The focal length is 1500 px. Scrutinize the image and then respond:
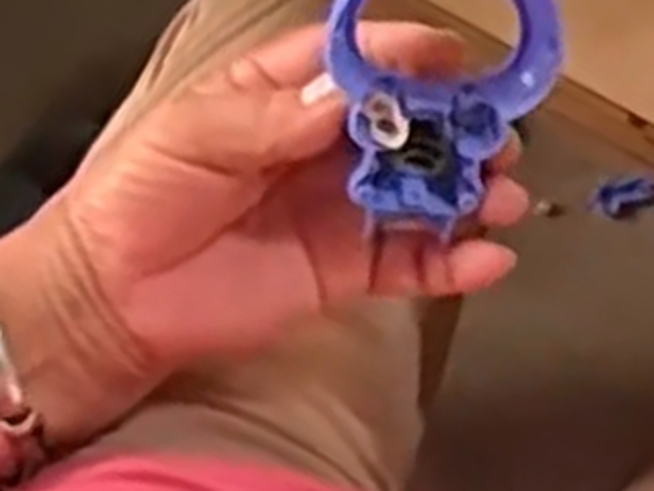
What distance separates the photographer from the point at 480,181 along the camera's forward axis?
16.22 inches

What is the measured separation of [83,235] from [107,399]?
49 mm

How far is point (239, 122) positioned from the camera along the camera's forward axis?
40.1cm

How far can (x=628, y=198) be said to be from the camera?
0.885 metres

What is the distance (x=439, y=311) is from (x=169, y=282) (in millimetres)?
174

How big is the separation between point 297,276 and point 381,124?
0.056 m

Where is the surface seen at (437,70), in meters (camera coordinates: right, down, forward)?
(0.030, -0.048, 0.409)

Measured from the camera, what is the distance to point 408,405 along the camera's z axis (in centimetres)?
52.8

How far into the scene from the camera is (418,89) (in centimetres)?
40.4

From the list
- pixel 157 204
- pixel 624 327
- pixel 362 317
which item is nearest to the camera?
pixel 157 204

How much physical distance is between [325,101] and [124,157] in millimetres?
58

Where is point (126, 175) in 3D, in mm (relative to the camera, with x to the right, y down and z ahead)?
(-55, -19, 413)

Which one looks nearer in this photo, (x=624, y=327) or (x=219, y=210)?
(x=219, y=210)

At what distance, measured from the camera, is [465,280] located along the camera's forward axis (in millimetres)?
425

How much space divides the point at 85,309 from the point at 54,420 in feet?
0.106

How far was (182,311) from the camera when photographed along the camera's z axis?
42.3 centimetres

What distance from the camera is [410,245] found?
1.435 ft

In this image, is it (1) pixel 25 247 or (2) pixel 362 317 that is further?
(2) pixel 362 317

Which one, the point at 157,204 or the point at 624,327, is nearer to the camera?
the point at 157,204

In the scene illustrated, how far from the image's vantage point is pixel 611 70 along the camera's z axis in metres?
0.431

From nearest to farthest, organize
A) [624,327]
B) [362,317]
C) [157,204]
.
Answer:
1. [157,204]
2. [362,317]
3. [624,327]

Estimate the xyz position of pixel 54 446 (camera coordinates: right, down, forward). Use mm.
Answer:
(-75, 56, 424)

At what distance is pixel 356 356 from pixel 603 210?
0.416m
